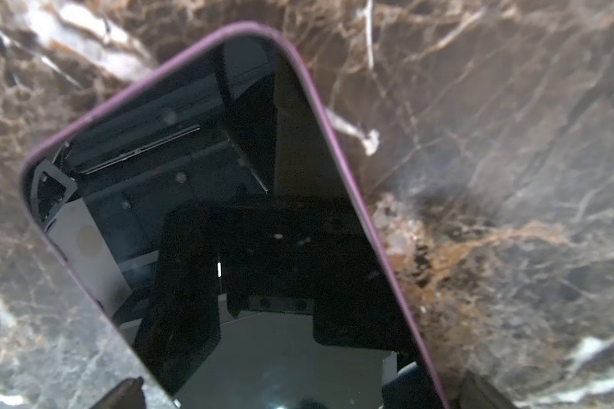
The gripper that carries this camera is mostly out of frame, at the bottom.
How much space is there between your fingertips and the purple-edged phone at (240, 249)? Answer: 45mm
